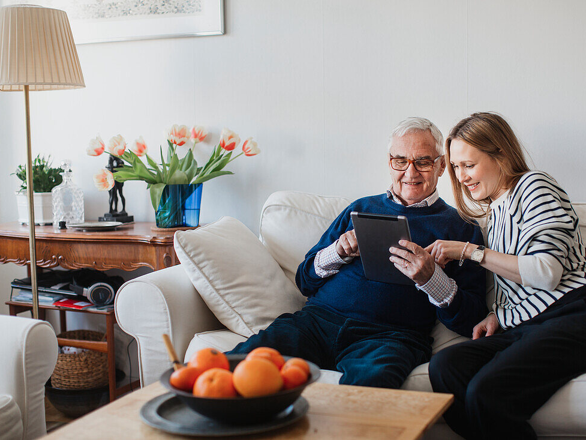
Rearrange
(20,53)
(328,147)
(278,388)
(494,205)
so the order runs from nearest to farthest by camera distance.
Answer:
(278,388) < (494,205) < (20,53) < (328,147)

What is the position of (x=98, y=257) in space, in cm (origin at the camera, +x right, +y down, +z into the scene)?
(-78, 15, 243)

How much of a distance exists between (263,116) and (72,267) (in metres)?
1.02

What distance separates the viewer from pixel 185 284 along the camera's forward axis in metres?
1.91

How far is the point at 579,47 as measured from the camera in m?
2.16

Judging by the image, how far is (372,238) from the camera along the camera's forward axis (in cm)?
171

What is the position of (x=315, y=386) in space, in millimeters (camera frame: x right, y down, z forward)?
(48, 346, 1246)

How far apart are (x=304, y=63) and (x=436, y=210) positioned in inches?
37.9

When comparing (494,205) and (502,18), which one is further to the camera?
(502,18)

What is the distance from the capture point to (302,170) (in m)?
2.60

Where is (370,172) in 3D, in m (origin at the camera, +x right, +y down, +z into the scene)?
(0.33, -0.20, 2.49)

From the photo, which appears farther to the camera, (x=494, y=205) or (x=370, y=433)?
(x=494, y=205)

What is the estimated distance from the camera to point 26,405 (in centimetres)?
164

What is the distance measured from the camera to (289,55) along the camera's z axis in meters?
2.57

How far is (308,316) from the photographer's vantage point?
189 centimetres

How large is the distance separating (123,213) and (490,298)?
1673 millimetres

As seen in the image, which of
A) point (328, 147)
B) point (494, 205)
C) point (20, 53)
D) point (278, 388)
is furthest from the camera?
point (328, 147)

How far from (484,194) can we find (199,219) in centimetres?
133

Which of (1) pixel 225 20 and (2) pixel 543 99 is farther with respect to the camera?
(1) pixel 225 20

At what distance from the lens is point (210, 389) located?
978 mm

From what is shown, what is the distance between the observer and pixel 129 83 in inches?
111

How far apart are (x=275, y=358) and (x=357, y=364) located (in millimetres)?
604

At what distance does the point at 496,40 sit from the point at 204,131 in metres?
1.25
